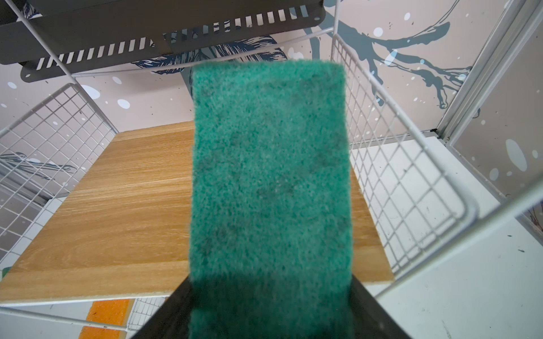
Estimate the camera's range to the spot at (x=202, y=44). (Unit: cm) About 23.5 centimetres.
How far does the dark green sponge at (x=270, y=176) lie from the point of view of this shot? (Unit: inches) About 3.1 inches.
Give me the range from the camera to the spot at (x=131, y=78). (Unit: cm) About 40.1 centimetres.
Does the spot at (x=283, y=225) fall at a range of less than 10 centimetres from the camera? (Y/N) Y.
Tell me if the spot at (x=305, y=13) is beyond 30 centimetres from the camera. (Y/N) N.
